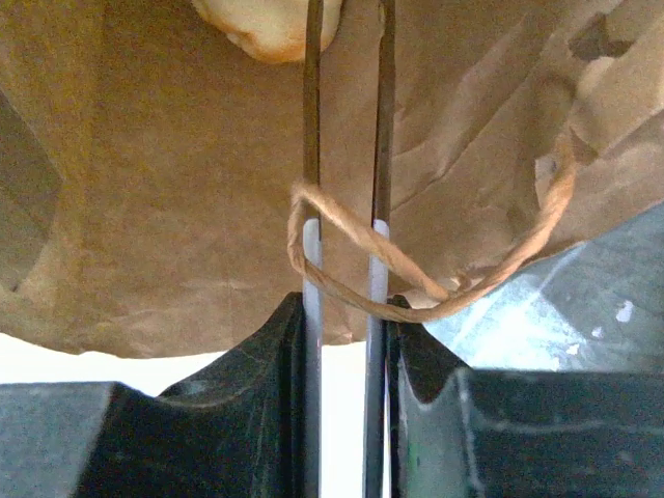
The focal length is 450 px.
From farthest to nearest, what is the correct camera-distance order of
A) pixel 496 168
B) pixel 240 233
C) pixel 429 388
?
pixel 240 233, pixel 496 168, pixel 429 388

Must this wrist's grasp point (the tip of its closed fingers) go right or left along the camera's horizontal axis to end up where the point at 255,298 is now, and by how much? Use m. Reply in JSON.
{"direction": "left", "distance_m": 0.035}

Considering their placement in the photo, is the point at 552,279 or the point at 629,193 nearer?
the point at 629,193

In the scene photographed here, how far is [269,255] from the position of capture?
179 mm

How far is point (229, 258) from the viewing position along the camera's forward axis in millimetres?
180

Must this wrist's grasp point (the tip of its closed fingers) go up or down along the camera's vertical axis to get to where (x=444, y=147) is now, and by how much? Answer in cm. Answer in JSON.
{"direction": "up", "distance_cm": 5.7}

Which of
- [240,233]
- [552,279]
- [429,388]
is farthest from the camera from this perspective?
[240,233]

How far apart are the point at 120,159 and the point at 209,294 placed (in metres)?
0.070

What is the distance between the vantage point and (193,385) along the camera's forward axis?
0.258ft

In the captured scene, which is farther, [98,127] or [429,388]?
[98,127]

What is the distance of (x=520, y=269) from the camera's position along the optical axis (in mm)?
148

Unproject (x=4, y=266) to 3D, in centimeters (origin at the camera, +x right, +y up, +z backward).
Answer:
(-9.5, -0.5, -13.8)

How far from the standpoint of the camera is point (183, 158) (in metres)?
0.197

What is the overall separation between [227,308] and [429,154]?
9.8 cm

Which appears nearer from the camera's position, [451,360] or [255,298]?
[451,360]

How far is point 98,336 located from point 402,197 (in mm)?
123

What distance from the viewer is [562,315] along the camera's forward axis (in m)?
0.137

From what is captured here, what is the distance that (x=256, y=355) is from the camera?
9.5 centimetres

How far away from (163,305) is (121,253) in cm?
2.7

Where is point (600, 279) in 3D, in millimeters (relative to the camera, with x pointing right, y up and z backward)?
(78, -9, -125)

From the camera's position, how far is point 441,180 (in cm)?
17.2

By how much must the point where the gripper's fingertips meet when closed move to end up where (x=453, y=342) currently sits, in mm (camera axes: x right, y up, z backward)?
(44, -21, -35)

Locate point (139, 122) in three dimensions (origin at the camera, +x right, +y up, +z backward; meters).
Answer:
(-0.082, 0.054, -0.200)

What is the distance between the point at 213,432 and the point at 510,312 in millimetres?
122

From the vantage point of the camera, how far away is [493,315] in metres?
0.163

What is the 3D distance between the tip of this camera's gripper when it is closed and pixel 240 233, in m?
0.060

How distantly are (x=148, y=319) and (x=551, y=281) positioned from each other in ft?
0.468
